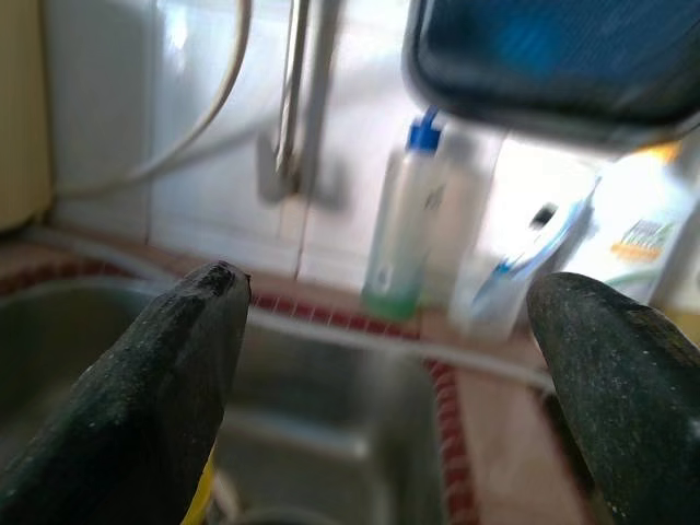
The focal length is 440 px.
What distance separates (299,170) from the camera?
0.482 metres

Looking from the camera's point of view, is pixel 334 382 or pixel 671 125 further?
pixel 334 382

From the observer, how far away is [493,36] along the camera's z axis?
0.374 metres

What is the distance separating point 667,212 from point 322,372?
0.350 metres

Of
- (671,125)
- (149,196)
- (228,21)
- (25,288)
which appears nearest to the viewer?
(671,125)

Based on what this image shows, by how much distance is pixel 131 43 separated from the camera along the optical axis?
475mm

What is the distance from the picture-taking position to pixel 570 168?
425 millimetres

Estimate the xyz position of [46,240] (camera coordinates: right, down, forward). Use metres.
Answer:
(-0.333, -0.016, 0.484)

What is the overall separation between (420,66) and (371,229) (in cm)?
17.8

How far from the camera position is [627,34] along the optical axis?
0.342m

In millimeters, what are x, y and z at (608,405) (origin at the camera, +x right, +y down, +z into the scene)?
(43, 25, 72)

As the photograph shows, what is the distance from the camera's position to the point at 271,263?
0.524 m

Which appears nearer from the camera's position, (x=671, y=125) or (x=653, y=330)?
(x=653, y=330)

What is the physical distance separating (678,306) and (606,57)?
0.287m

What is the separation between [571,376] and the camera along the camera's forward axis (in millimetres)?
83

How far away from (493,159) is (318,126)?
189 mm

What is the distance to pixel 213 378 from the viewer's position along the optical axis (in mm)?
78

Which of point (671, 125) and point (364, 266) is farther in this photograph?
point (364, 266)

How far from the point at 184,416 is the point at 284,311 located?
0.384 metres

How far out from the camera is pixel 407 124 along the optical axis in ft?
1.518

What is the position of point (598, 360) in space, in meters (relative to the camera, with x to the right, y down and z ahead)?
(0.043, 0.018, 0.075)

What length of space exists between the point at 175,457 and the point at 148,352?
0.016 m

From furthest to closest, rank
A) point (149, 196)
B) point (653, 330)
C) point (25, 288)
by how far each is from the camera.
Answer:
point (149, 196) → point (25, 288) → point (653, 330)
